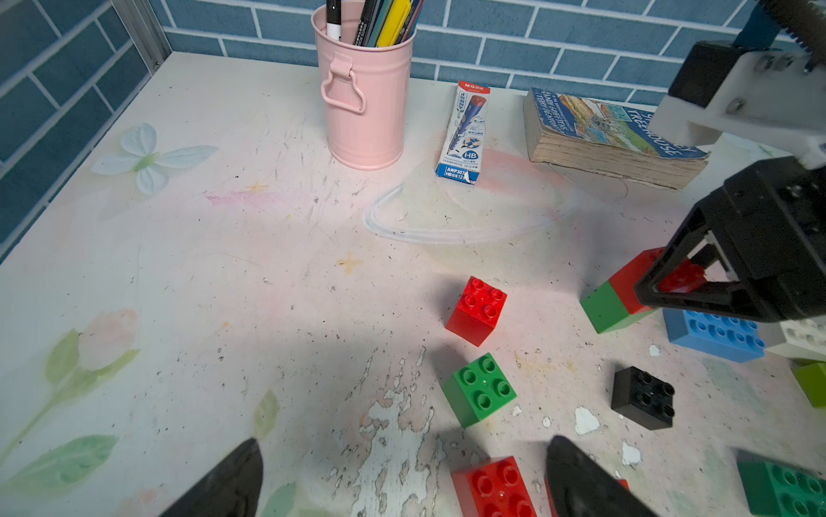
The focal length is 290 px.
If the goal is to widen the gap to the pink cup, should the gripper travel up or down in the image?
Down
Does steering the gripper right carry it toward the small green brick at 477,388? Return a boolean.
True
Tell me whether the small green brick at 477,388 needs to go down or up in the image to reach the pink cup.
Up
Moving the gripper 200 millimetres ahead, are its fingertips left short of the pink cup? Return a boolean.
True
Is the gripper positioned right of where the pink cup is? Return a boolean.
True
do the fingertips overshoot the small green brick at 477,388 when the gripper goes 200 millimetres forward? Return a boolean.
True
